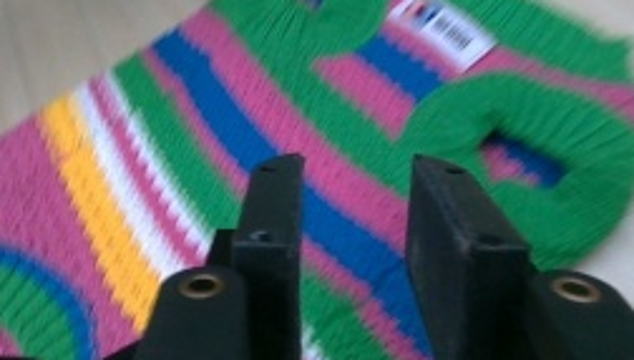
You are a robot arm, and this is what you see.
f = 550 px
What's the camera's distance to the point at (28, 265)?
approx. 18.2 cm
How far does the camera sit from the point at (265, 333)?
approx. 7.3 cm
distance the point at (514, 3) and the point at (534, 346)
approx. 16.1 cm
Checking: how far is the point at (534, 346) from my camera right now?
approx. 6.9 cm
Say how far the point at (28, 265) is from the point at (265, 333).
approx. 14.1 cm
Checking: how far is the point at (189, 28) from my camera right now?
approx. 22.0 cm
